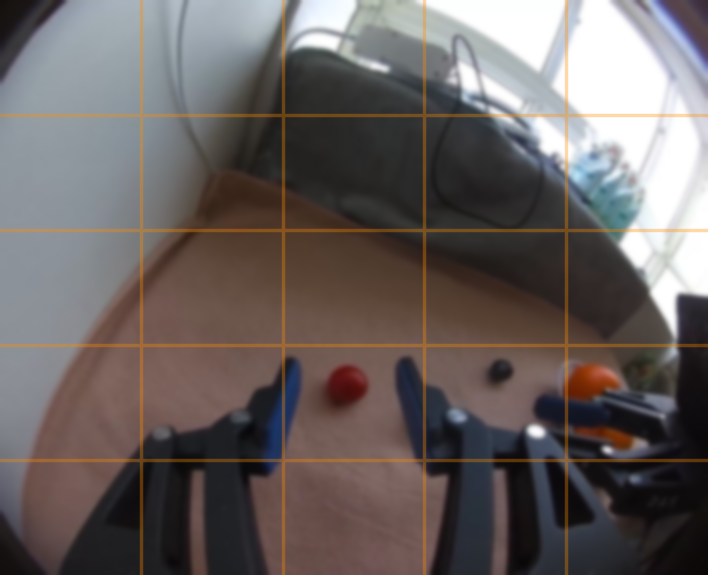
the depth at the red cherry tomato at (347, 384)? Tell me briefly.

Around 162 mm.

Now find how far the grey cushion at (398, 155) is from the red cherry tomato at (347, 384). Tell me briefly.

approx 246 mm

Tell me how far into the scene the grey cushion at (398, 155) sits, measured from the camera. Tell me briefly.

I'd say 274 mm.

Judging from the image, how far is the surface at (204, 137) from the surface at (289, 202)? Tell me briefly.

About 122 mm.

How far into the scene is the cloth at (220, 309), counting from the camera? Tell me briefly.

The depth is 186 mm.

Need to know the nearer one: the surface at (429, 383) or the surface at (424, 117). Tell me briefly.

I'd say the surface at (429, 383).

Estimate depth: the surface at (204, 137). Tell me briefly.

190 mm or so.

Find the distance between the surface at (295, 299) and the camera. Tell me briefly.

About 221 mm from the camera.

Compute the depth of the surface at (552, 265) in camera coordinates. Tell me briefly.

324 mm.

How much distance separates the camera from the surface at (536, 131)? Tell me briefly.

Depth: 475 mm.

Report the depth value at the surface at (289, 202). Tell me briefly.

That's 286 mm.

